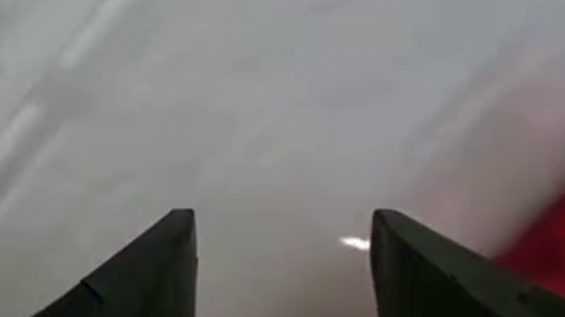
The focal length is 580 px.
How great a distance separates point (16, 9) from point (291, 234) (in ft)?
0.535

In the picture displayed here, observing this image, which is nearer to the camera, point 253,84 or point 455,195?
point 253,84

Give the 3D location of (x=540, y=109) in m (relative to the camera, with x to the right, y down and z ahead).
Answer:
(0.124, -0.024, 0.293)

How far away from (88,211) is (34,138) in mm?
42

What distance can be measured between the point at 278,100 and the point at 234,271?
0.097 meters

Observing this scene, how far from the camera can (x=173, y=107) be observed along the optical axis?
21.2cm

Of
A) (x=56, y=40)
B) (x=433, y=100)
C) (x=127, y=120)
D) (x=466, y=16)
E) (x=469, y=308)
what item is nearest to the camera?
(x=469, y=308)

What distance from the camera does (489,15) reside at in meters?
0.243

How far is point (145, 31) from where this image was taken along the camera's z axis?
18.9cm

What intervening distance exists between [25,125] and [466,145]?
0.201 metres

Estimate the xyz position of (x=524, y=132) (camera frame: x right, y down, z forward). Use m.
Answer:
(0.119, -0.013, 0.300)

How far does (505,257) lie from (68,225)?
0.858 ft

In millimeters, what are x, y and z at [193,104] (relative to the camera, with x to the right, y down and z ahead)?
(-34, -20, 215)

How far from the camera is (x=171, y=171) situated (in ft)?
0.756

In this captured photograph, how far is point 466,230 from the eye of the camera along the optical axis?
334mm

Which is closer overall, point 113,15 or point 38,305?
point 113,15

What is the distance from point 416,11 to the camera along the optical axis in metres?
0.228

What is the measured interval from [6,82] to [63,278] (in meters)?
0.099

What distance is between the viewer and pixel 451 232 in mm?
330

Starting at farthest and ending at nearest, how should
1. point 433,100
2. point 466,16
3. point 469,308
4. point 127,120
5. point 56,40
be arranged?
point 433,100
point 466,16
point 127,120
point 56,40
point 469,308

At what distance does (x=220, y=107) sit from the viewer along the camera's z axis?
220 millimetres

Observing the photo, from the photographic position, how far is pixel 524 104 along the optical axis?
0.286 meters

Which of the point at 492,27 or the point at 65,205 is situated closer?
the point at 65,205
